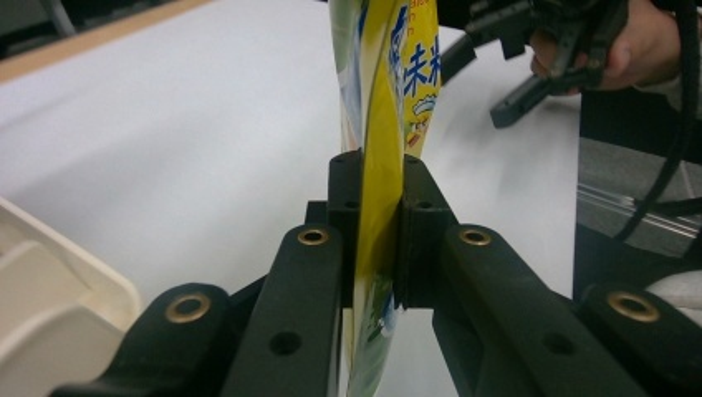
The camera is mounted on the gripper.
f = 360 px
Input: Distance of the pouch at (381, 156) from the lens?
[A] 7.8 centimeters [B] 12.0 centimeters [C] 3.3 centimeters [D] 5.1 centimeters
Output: [A]
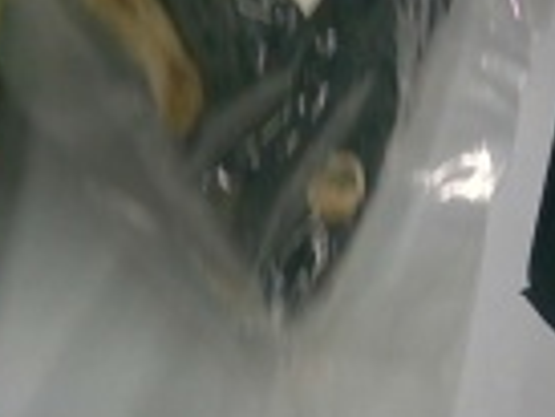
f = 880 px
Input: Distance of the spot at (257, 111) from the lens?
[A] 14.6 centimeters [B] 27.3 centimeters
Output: [A]
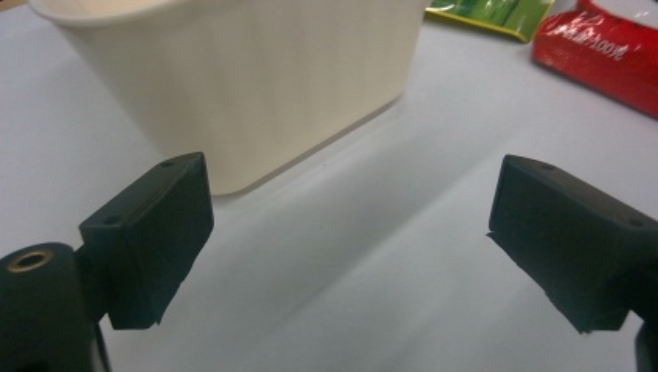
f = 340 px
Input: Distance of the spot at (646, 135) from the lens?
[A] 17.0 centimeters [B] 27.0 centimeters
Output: [A]
